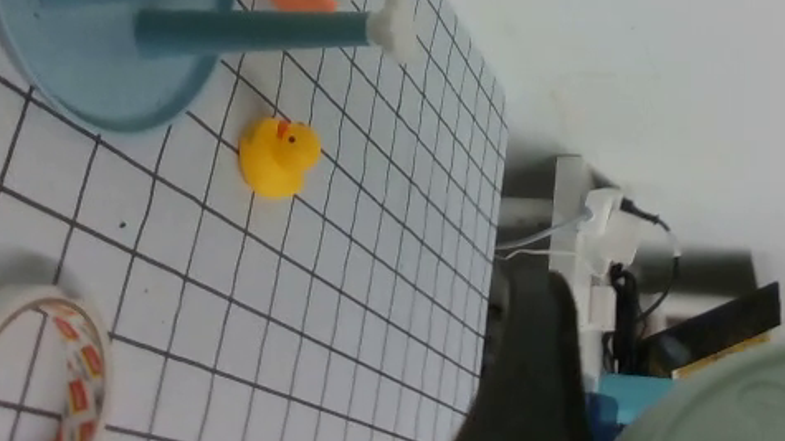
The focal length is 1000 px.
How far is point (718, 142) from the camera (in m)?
1.09
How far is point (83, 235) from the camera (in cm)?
43.7
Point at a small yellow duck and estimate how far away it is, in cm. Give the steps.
Position in the image: (278, 149)
Edges: (240, 157), (318, 157)
Apparent size = 318 - 240 = 78 px
Physical size ≈ 4.2 cm
Distance from the camera = focal length * physical size / apparent size = 1000 * 4.2 / 78 = 53.8 cm
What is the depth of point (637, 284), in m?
1.40
